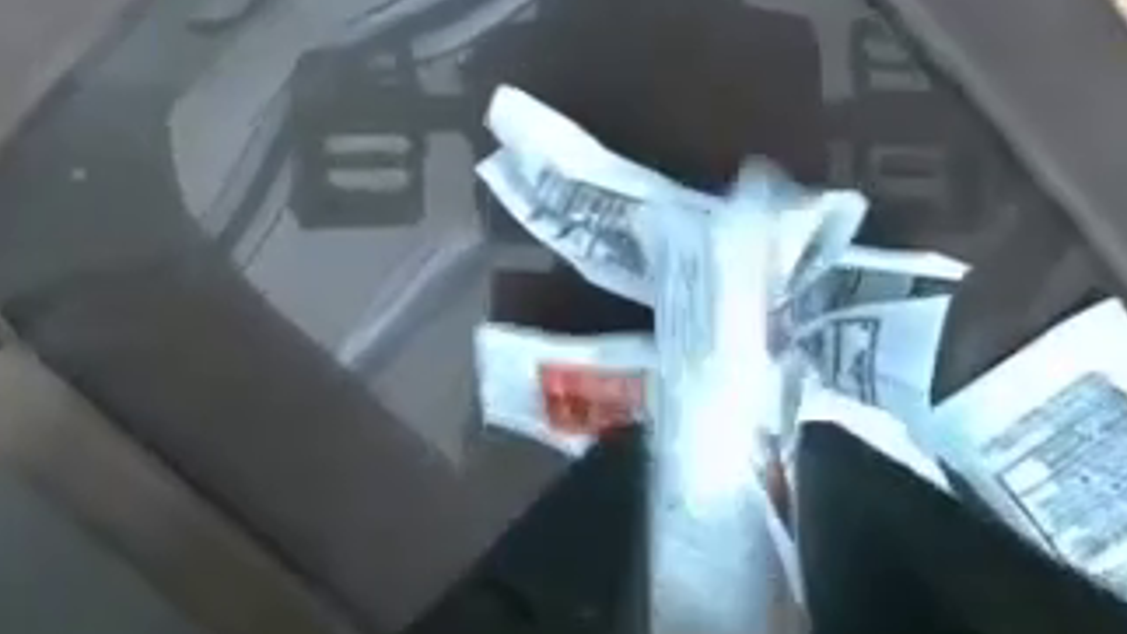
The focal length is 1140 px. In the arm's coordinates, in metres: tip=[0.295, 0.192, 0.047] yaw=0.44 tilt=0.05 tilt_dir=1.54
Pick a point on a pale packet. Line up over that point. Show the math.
Pale packet: pixel (712, 380)
Spot straight below the gripper: (697, 393)
Offset right in the picture ~ 0.001 m
Offset up in the picture ~ 0.000 m
Picture right, in the arm's axes = (cos(yaw), sin(yaw)) = (cos(0.44), sin(0.44)) = (0.905, 0.426)
Picture up, in the arm's axes = (-sin(yaw), cos(yaw)) = (-0.426, 0.905)
Move = offset right * picture right + offset up * picture up = 0.001 * (0.905, 0.426) + 0.000 * (-0.426, 0.905) = (0.001, 0.000) m
New position = tip + move = (0.295, 0.192) + (0.001, 0.000) = (0.296, 0.192) m
Distance to move = sqrt(0.001**2 + 0.000**2) = 0.001 m
Lined up before moving (within 0.02 m)? 0.001 < 0.02, so yes
